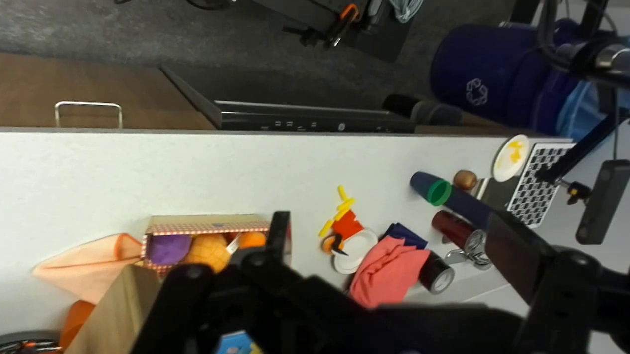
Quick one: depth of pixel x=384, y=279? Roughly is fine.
112 centimeters

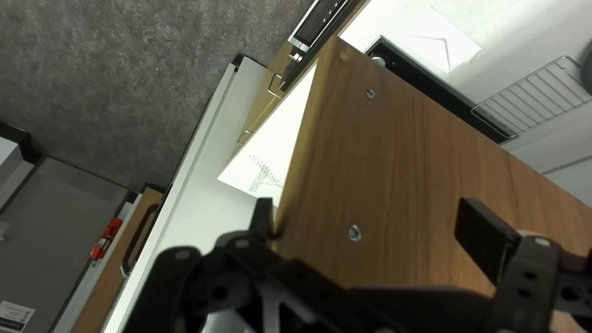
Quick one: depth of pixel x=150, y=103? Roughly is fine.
274 centimeters

